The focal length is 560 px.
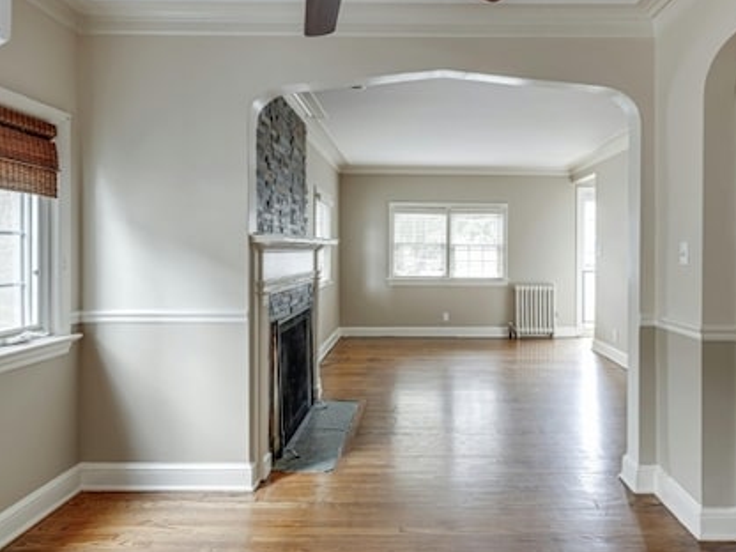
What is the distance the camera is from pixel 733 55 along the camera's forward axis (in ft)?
7.24

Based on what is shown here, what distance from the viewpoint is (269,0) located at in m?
2.78

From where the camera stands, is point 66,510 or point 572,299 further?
point 572,299

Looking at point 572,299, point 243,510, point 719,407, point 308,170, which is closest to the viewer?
point 719,407

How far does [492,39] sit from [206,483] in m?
2.76

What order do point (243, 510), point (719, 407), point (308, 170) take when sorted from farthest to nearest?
point (308, 170), point (243, 510), point (719, 407)

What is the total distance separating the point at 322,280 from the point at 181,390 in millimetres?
3713

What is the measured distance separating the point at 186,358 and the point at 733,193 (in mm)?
2763

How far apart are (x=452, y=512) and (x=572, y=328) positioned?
6.01m

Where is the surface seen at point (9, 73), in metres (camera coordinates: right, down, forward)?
(-1.54, -0.88, 2.56)

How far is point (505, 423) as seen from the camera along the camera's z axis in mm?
4072

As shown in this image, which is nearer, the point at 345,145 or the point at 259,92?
the point at 259,92

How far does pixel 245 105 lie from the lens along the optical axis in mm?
2958

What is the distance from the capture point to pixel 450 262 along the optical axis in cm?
824

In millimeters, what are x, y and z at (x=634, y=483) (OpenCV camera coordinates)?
(1408, 1096, 2841)

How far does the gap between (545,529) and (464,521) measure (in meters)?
0.37

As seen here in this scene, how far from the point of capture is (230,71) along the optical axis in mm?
2954

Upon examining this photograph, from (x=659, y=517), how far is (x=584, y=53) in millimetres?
2342

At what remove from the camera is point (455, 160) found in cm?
733

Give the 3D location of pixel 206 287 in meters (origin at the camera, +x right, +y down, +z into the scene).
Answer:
(-0.83, 0.06, 3.00)

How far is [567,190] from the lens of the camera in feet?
26.3

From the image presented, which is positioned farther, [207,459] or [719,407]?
[207,459]

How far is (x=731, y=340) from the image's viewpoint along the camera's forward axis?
232 centimetres
